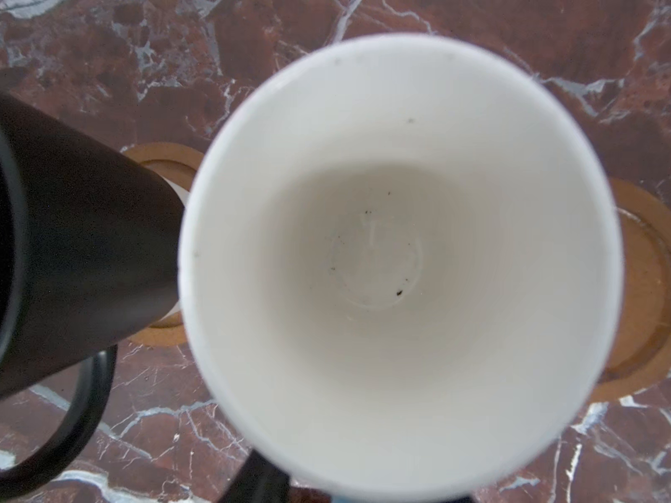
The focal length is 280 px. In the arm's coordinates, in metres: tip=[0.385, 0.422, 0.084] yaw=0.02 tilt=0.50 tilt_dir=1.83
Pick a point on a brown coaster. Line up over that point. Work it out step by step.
Brown coaster: pixel (663, 275)
Where the gripper would land: (353, 347)
Error right in the picture ≈ 0.158 m
Error up in the picture ≈ 0.040 m
Picture right, in the arm's axes = (cos(yaw), sin(yaw)) = (cos(0.02), sin(0.02)) = (1.000, 0.020)
Picture up, in the arm's axes = (-sin(yaw), cos(yaw)) = (-0.020, 1.000)
Move = error right · picture right + error up · picture up = 0.158 · (1.000, 0.020) + 0.040 · (-0.020, 1.000) = (0.157, 0.043) m
New position = tip + move = (0.385, 0.422) + (0.157, 0.043) = (0.542, 0.465) m
Length of the move = √(0.157² + 0.043²) = 0.163 m
Lined up before moving (within 0.02 m)? 0.163 ≥ 0.02, so no
